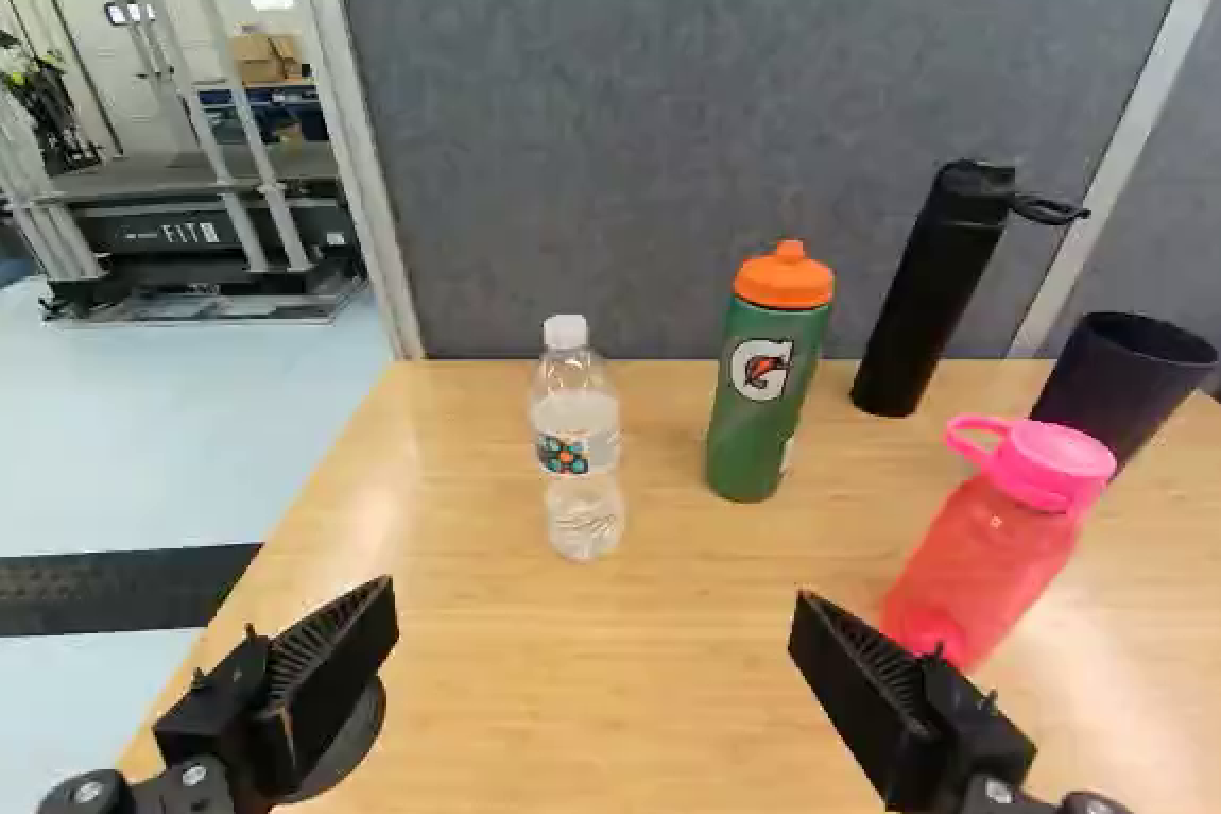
A scanner reads this picture one horizontal line at a time, beginning with the bottom line. Which of the black bottle located at (971, 196) or the dark cup does it reach first? the dark cup
From the camera's view, is it untrue that the black bottle located at (971, 196) is not to the right of the orange cap located at (782, 281)? yes
From the camera's view, the orange cap located at (782, 281) is not on which side of the black bottle located at (971, 196): left or right? right
Would the dark cup get closer to the centre if the camera's view shifted left? no
